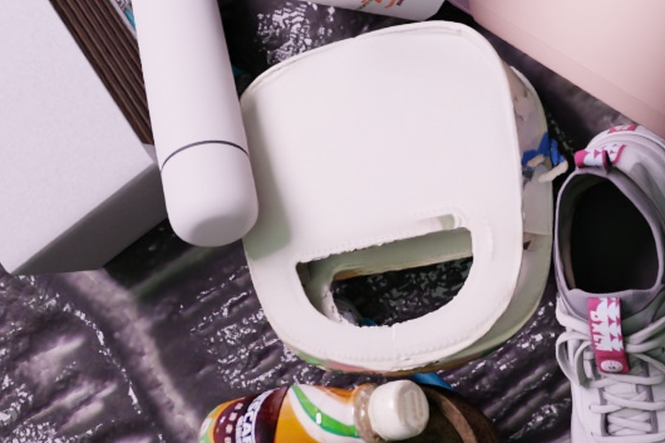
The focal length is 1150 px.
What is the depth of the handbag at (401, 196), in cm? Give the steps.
Edge pixels: (403, 24), (401, 373)
Real size ~ 21.0 cm
Size in the image = sqrt((403 - 401)**2 + (373 - 24)**2) = 349 px
Distance from the camera = focal length * real size / size in the image = 1150 * 21.0 / 349 = 69.2 cm
